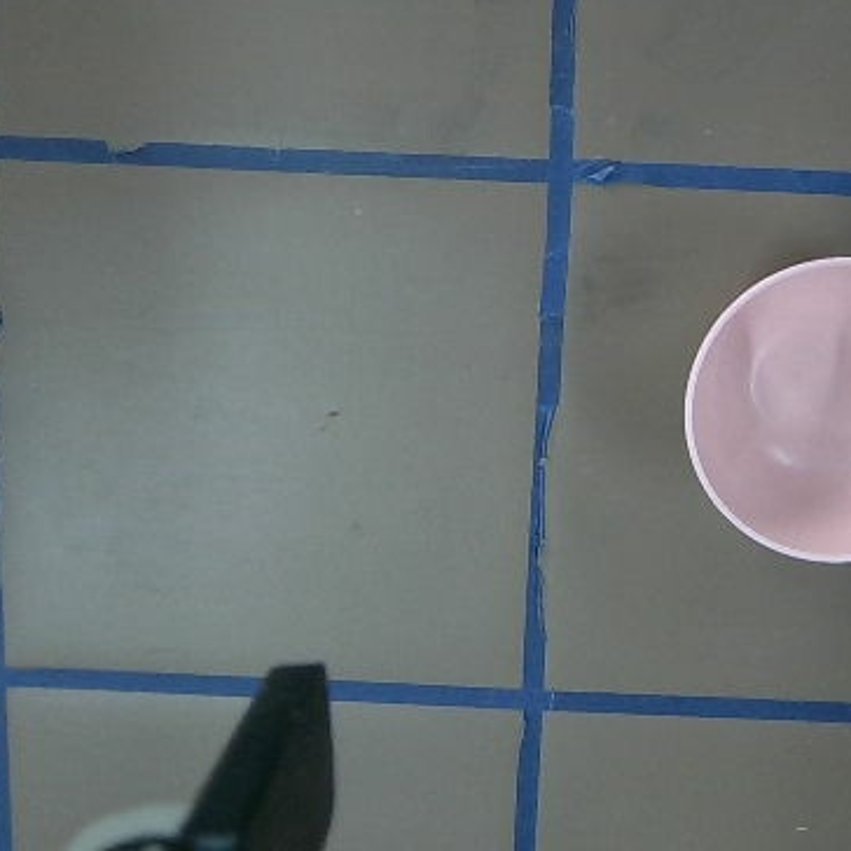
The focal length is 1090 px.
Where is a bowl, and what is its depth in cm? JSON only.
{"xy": [840, 417], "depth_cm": 45.9}
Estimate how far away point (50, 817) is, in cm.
48.9
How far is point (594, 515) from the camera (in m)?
0.468
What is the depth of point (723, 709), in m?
0.482
